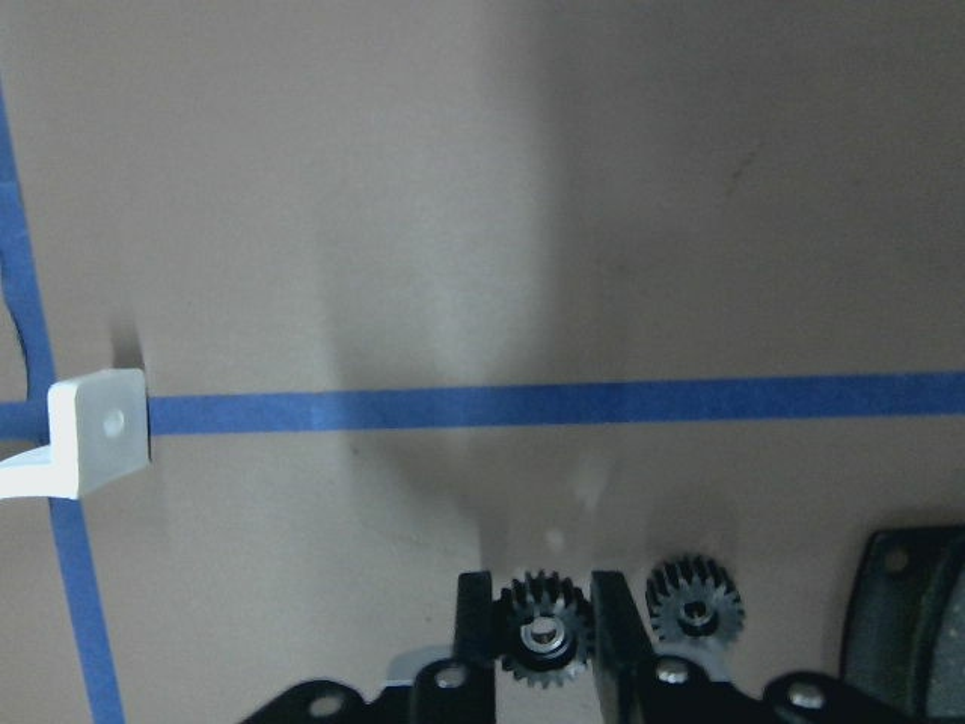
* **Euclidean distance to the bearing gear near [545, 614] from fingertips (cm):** 0.9
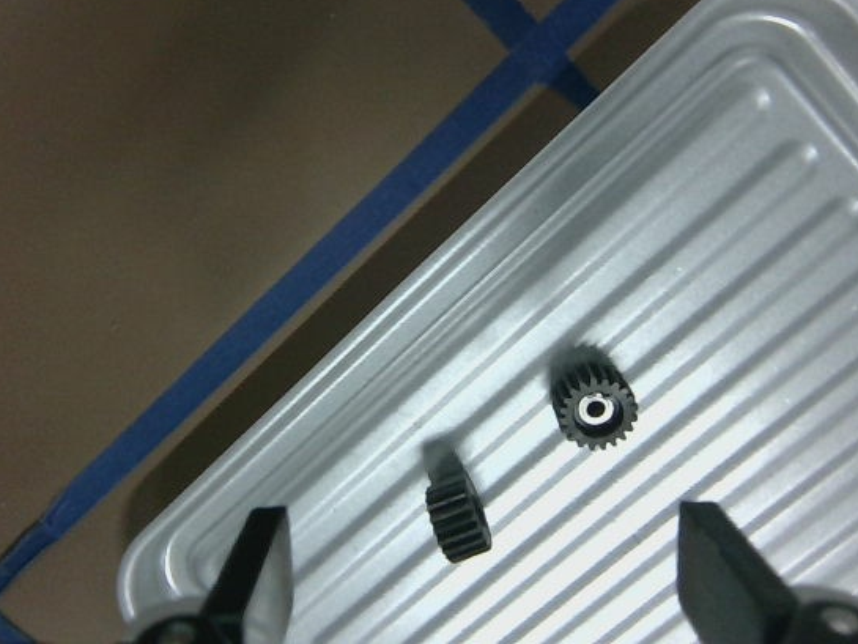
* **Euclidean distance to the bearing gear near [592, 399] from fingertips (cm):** 5.4
